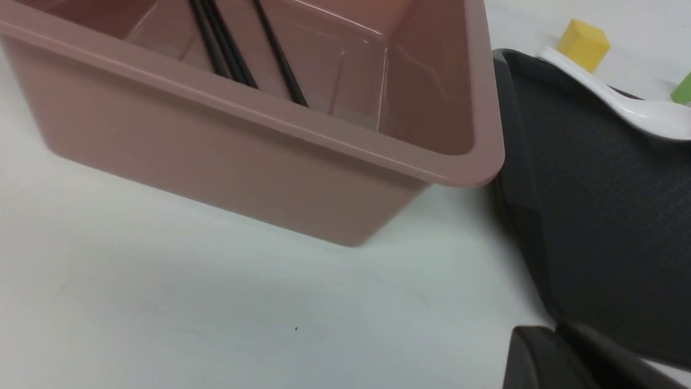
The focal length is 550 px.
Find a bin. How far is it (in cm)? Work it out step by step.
Pixel: (249, 154)
Endpoints: (35, 123), (500, 123)
Size in the image = 500 - 35 = 465 px
Actual size ≈ 19.8 cm
Depth = focal length · actual size / size in the image = 550 · 19.8 / 465 = 23.4 cm
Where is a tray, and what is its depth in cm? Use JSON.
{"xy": [617, 234], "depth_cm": 36.9}
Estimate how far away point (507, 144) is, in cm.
35.5
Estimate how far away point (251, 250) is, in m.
0.263
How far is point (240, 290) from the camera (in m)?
0.247
